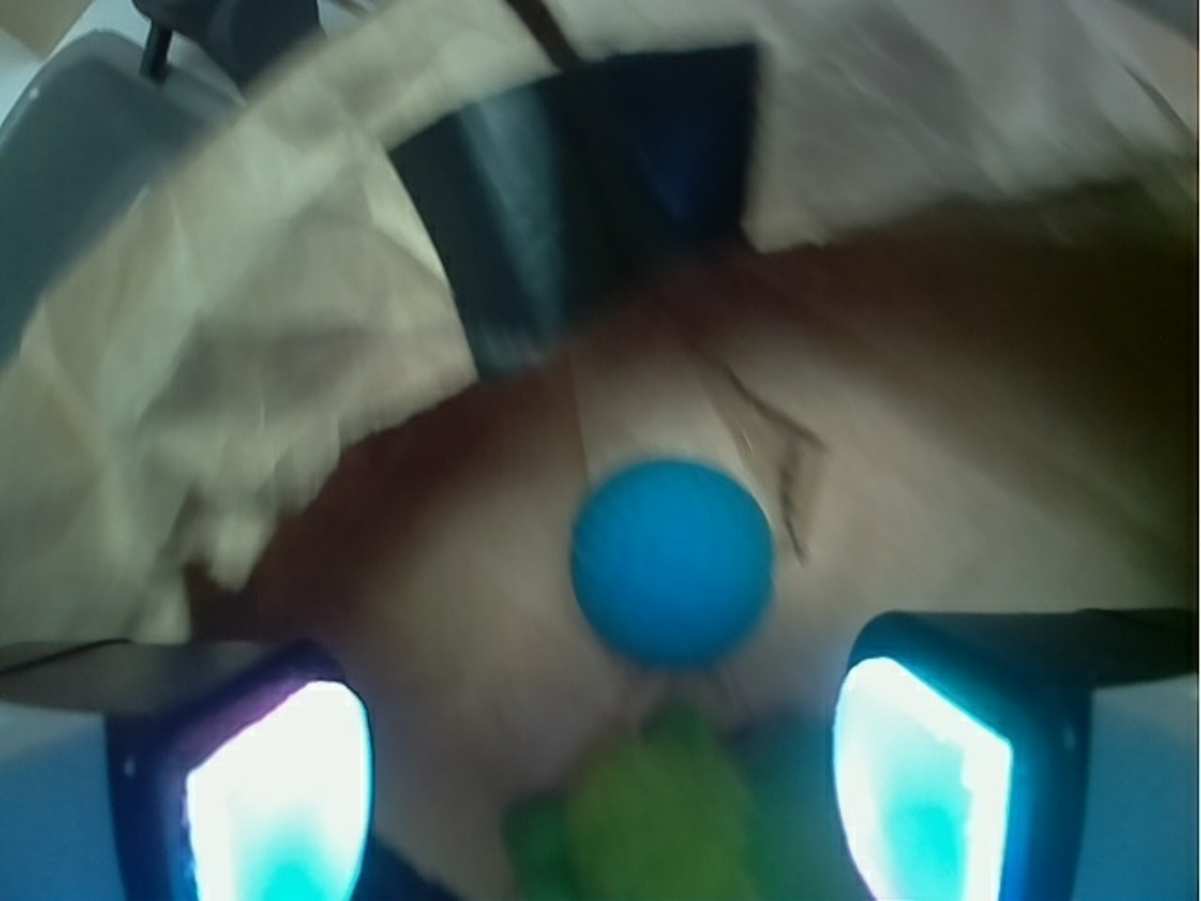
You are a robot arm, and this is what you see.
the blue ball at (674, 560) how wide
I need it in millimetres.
approximately 38 millimetres
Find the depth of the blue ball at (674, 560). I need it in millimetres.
approximately 114 millimetres
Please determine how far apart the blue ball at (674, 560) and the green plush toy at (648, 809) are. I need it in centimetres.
approximately 4.7 centimetres
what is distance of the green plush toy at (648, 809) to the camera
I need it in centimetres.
approximately 11.3 centimetres
